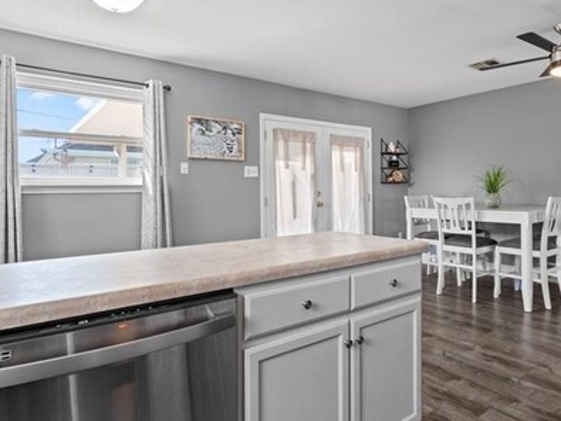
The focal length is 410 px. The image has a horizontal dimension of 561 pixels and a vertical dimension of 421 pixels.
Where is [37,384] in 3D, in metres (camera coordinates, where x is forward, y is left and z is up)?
(1.01, 0.56, -0.40)

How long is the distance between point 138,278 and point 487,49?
12.2 ft

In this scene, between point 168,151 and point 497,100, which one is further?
point 497,100

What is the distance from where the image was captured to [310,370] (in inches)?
57.1

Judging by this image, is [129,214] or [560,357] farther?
[129,214]

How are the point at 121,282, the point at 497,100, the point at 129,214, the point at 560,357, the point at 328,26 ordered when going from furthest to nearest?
the point at 497,100 > the point at 129,214 > the point at 328,26 > the point at 560,357 > the point at 121,282

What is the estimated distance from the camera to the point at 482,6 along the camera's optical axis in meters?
2.75

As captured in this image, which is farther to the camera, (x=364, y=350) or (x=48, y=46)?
(x=48, y=46)

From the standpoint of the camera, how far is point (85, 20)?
3.18m

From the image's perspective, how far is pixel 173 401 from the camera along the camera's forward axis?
1172 millimetres

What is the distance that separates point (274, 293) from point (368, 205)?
471 centimetres

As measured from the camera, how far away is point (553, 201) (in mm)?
3604

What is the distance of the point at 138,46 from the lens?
3.72 meters

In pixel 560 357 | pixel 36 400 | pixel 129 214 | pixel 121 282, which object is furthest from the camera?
pixel 129 214

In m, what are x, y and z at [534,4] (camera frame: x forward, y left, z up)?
(2.69, -1.80, 1.45)

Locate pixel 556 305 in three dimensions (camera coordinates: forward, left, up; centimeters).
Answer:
(373, -267, -91)

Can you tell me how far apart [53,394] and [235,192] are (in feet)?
11.9

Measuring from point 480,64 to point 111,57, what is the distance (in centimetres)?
364

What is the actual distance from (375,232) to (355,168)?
41.1 inches

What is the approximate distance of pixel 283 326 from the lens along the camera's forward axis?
1393mm

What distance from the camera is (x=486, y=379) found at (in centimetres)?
236

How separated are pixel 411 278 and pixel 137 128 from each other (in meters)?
3.20

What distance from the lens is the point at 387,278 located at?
1.68 meters
